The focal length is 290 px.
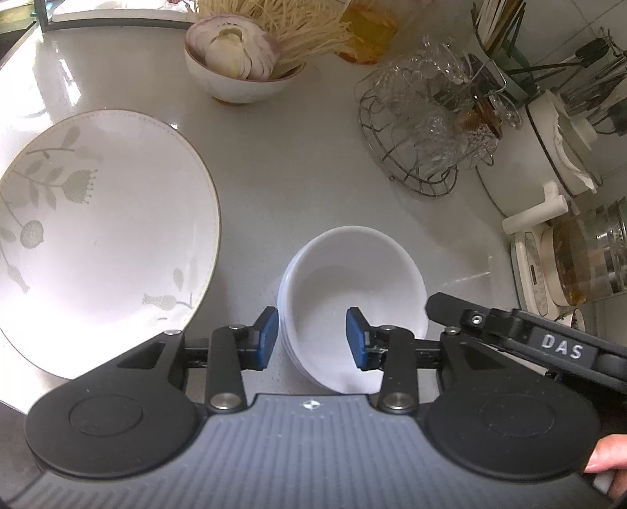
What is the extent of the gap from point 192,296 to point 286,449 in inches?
5.33

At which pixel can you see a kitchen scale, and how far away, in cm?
(533, 269), 36.5 cm

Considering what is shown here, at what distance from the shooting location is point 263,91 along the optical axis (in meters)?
0.225

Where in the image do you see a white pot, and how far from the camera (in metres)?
[548,148], 0.294 metres

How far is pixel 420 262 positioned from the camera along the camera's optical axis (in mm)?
309

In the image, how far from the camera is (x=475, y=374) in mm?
65

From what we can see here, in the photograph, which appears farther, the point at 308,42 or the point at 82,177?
the point at 308,42

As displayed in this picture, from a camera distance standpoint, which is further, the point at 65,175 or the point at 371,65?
the point at 371,65

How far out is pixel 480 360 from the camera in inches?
3.12

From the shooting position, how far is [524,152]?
13.05 inches

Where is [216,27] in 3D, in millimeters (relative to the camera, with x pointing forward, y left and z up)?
(173, 76, 171)

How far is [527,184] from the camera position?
347mm

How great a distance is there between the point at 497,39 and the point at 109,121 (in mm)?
483

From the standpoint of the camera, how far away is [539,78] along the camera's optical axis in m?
0.348

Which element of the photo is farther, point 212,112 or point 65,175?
point 212,112

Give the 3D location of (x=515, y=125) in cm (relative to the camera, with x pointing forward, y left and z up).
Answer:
(27.5, -24.5, 14.9)

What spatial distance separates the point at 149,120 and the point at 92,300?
13.2 centimetres

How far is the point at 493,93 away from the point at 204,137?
0.330m

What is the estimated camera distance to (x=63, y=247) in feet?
0.505

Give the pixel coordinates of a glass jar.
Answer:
(588, 258)
